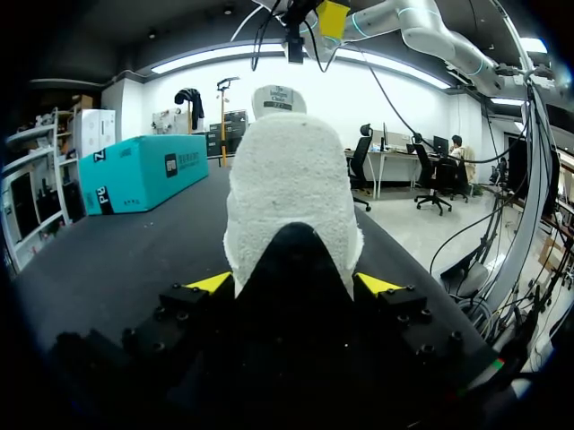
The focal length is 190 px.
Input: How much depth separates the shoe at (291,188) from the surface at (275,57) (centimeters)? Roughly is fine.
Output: 233 centimeters.
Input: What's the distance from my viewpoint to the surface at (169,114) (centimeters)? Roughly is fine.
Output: 259 centimeters.
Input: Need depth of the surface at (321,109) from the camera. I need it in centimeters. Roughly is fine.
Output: 278 centimeters.
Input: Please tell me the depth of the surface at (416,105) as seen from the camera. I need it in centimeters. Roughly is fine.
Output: 269 centimeters.
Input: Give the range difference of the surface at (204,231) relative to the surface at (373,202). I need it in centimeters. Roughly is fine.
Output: -238 centimeters.
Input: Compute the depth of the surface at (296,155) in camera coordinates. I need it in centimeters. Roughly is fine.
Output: 9 centimeters.
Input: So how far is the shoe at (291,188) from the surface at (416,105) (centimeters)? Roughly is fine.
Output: 415 centimeters.
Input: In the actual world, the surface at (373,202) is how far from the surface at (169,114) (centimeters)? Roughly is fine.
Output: 382 centimeters.
